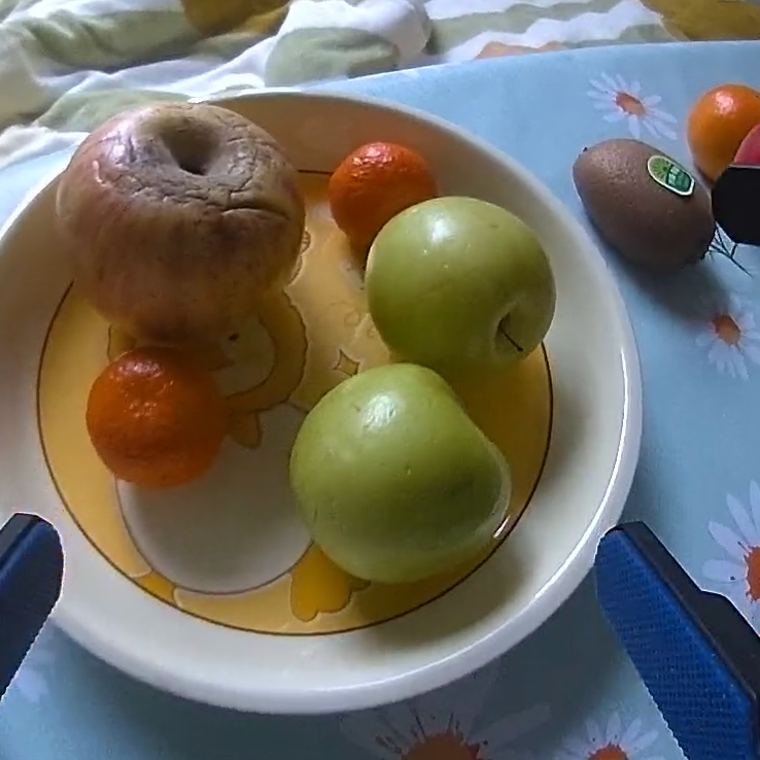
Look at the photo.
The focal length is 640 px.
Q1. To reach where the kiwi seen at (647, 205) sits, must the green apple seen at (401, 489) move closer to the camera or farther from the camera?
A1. Farther.

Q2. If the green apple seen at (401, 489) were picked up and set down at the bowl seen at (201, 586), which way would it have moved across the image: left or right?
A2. Left.

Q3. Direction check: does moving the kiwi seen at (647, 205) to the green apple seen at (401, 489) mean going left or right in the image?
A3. Left.

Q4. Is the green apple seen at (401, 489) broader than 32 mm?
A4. Yes.

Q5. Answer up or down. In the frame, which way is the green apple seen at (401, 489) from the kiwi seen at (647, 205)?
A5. Down.

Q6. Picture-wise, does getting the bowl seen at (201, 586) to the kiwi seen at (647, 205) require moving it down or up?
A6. Up.

